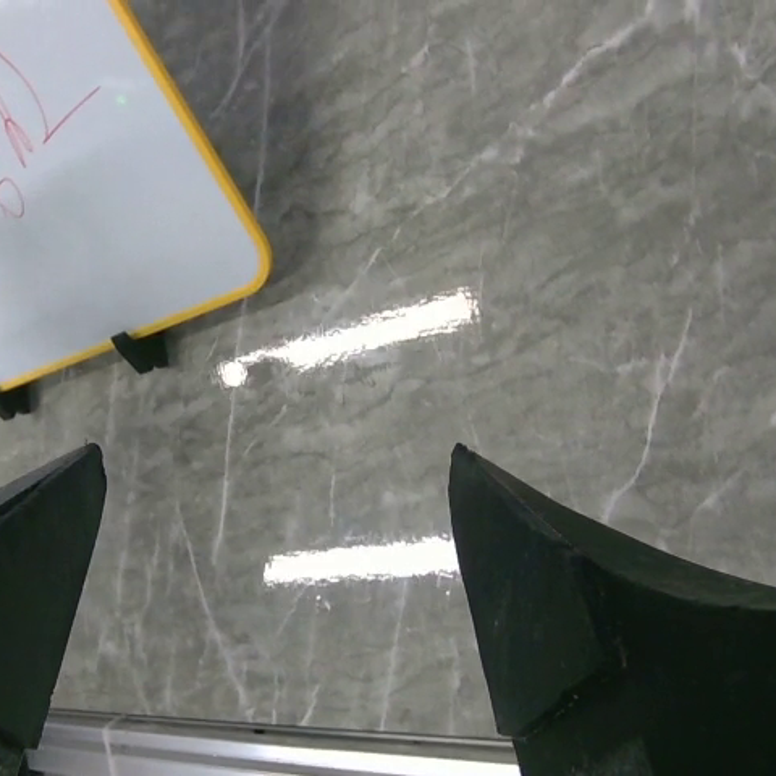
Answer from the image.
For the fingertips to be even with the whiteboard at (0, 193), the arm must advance 23 centimeters.
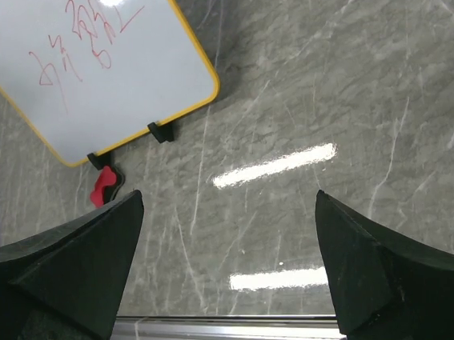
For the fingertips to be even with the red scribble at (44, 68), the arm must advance 30 centimeters.
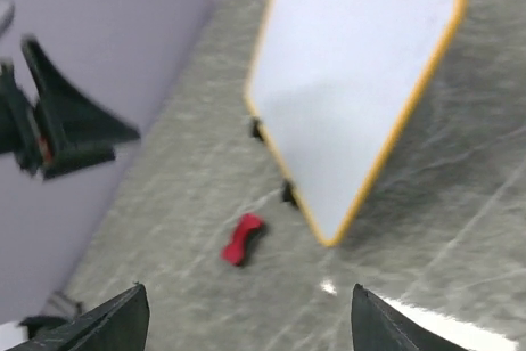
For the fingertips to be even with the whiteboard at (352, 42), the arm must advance 36 centimeters.
